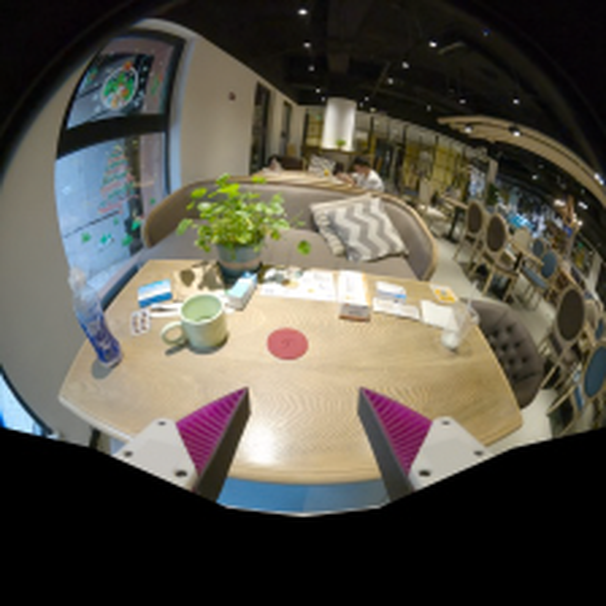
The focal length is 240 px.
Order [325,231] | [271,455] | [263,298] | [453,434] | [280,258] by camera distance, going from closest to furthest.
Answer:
1. [453,434]
2. [271,455]
3. [263,298]
4. [280,258]
5. [325,231]

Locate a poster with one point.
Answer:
(98, 196)

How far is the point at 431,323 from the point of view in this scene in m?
0.618

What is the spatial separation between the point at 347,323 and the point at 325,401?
0.233 m

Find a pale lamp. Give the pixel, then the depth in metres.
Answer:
[339, 125], 3.966 metres

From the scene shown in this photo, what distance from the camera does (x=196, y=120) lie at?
4.684 feet

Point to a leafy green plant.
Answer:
(239, 220)

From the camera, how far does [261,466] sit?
29.9cm

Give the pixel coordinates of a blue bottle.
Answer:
(101, 336)

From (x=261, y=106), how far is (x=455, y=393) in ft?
14.852

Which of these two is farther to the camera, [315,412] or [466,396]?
[466,396]

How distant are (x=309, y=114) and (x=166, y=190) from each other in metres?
5.187

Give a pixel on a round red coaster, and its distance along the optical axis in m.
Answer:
(288, 344), 0.514 m

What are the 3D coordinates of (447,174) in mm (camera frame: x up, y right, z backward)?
(3471, 3909, -4830)

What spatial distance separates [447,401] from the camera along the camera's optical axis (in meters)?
0.413

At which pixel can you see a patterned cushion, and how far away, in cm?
(353, 228), 134.7 cm

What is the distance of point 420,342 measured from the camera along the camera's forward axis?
1.823ft

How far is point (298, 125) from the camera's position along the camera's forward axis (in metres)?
4.758

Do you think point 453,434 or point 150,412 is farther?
point 150,412

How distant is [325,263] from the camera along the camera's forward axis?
1279 mm

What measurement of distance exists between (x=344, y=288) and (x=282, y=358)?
0.254m

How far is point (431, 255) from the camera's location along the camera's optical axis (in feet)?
3.912

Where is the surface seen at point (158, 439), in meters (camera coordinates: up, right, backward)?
(-0.060, -0.064, -0.074)
